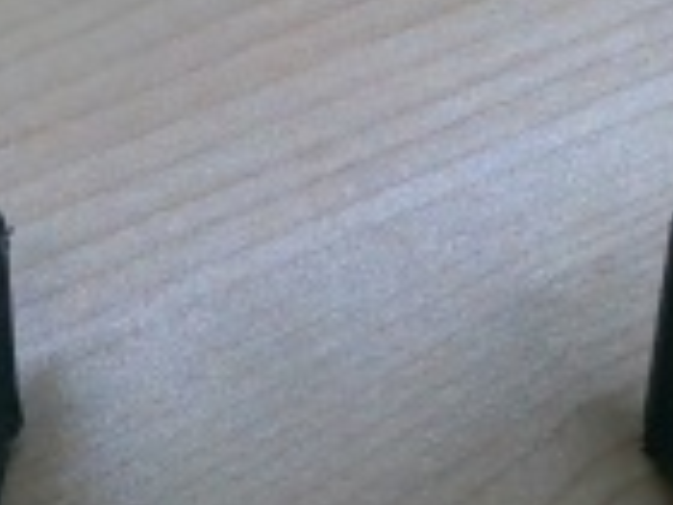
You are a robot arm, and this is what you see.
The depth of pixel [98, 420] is 10.6 cm.
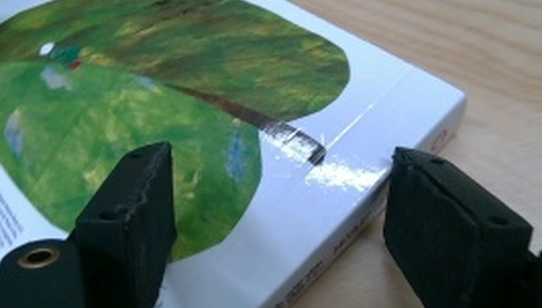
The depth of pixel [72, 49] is 15.1 cm.
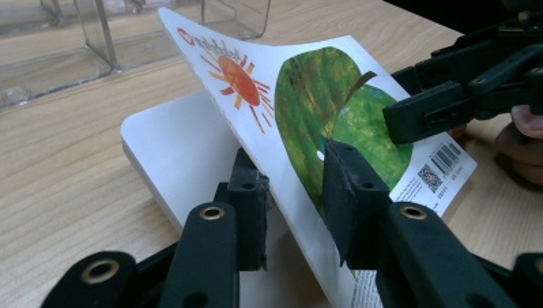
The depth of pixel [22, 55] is 22.2 cm.
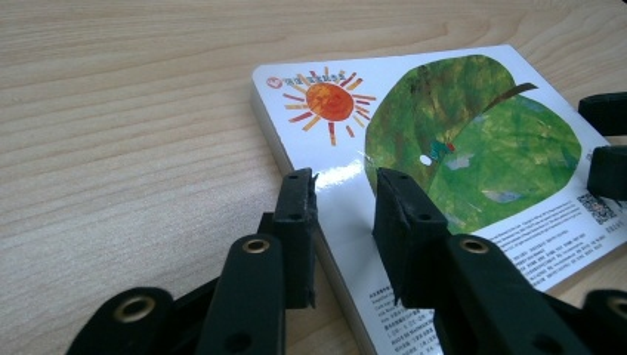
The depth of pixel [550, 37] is 27.4 cm.
